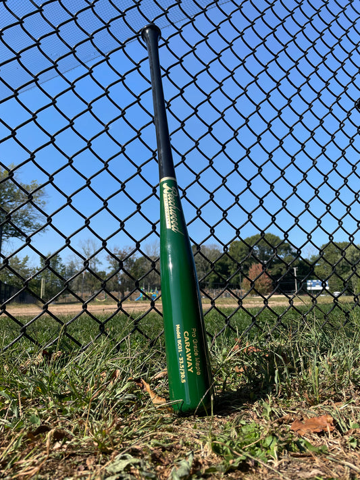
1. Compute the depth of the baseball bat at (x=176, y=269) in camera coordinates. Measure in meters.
about 0.864 m
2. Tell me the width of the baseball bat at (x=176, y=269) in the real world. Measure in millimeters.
about 63 mm
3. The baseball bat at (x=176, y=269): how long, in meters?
about 0.757 m
